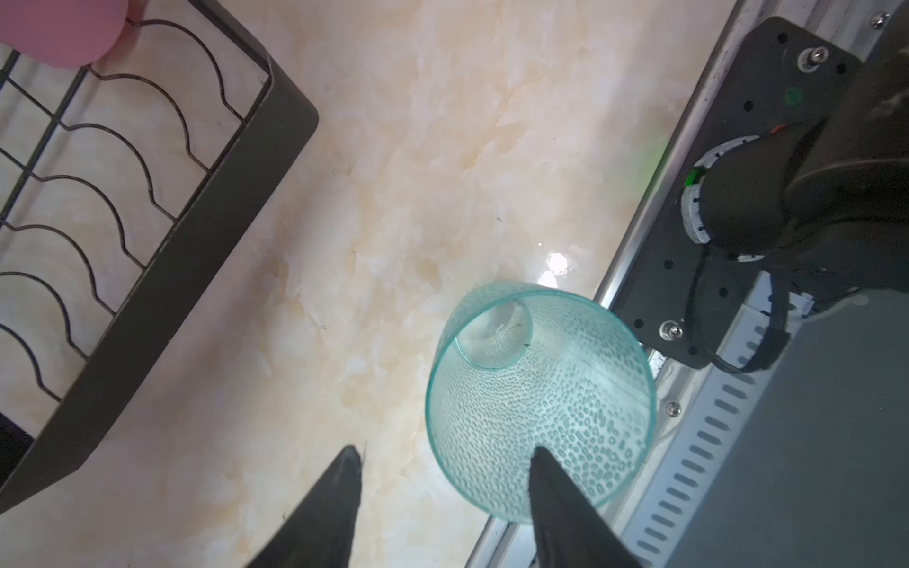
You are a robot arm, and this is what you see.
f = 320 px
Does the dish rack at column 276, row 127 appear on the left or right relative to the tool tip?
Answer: left
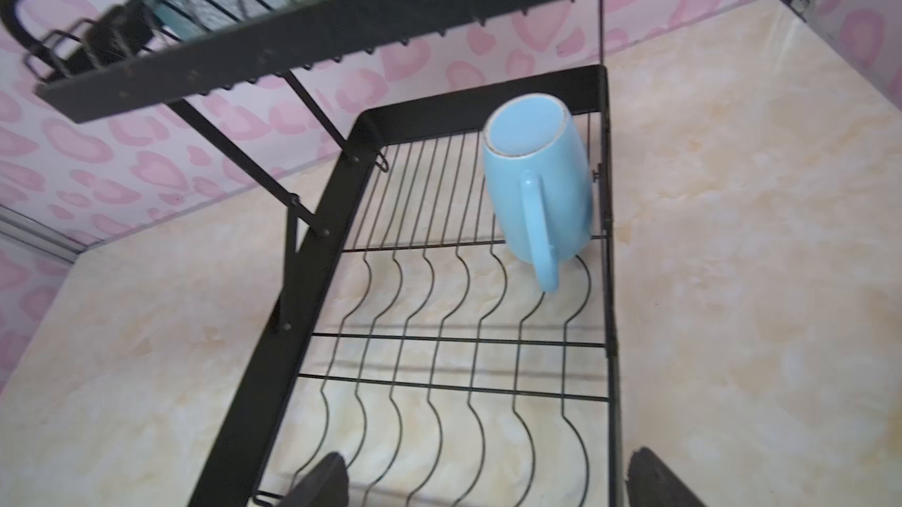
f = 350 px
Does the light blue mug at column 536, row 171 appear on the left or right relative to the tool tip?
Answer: right
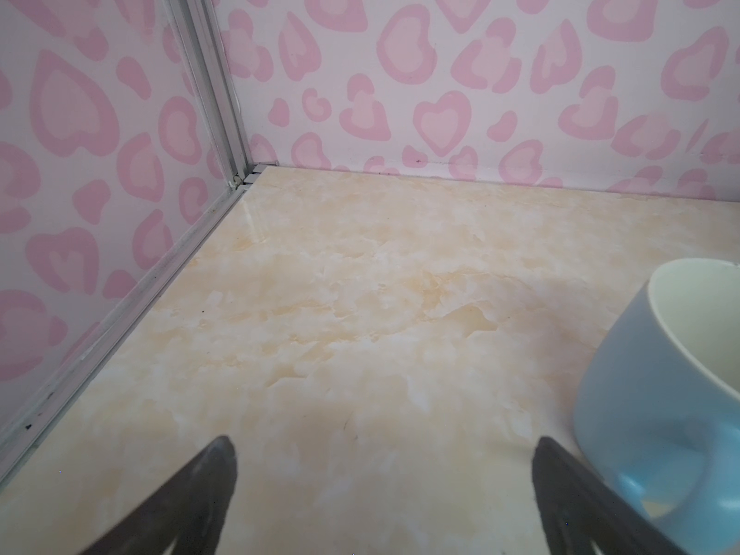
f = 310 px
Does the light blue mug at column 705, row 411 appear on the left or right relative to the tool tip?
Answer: right
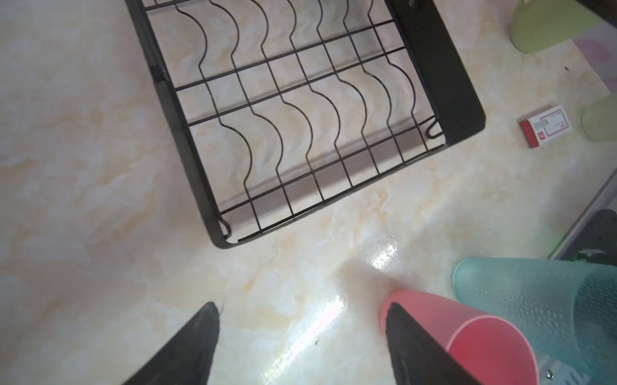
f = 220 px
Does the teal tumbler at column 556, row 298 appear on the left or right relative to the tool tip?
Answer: right
